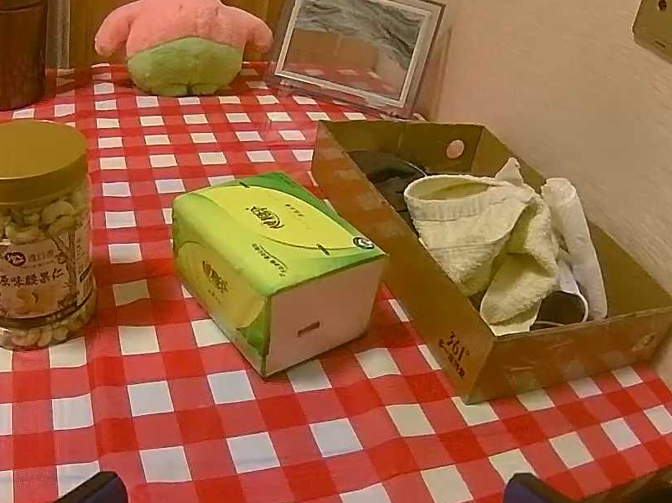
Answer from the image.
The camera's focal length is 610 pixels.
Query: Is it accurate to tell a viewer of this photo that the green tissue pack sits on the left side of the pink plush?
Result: no
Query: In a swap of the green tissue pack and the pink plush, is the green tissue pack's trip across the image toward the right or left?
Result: left
